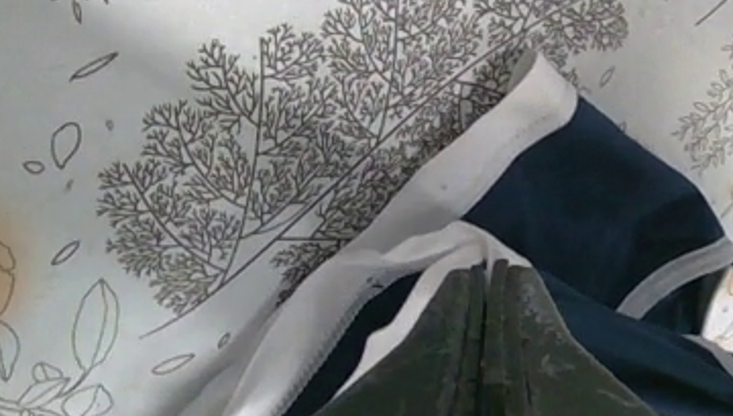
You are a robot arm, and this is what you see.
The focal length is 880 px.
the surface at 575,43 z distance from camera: 0.208 m
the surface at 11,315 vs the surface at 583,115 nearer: the surface at 11,315
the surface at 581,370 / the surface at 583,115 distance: 0.133 m
